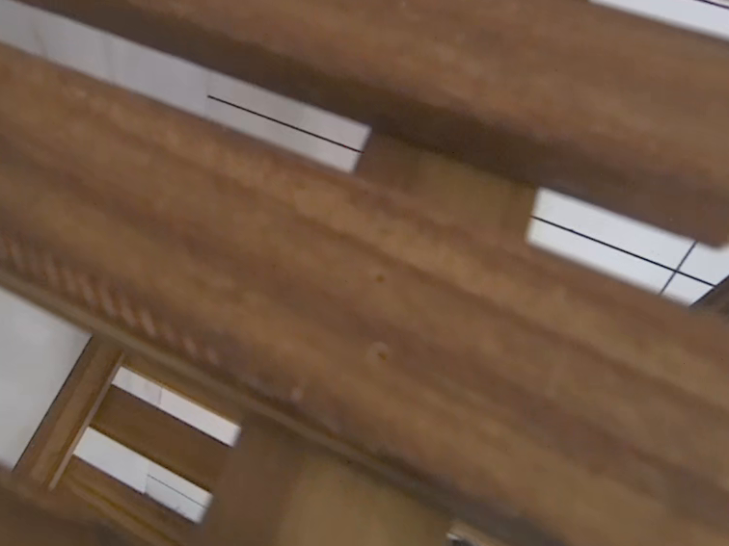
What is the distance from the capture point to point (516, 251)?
0.062 metres

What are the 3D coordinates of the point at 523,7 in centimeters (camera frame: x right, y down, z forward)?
(1.5, -2.5, 6.9)

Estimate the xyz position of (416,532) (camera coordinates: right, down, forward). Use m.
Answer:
(0.003, 0.020, 0.060)

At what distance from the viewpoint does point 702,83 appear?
0.220ft

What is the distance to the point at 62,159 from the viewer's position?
2.22 inches

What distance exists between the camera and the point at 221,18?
6.4 centimetres

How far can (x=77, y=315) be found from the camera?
5.4 centimetres

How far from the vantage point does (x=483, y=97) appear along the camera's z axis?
0.064m

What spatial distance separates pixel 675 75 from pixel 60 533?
0.214 feet

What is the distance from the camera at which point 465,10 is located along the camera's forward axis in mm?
68

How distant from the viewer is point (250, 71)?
0.067 m

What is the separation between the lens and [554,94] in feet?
0.213

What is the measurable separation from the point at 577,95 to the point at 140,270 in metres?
0.042

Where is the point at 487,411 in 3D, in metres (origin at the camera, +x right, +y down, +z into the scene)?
(0.009, 0.010, 0.057)
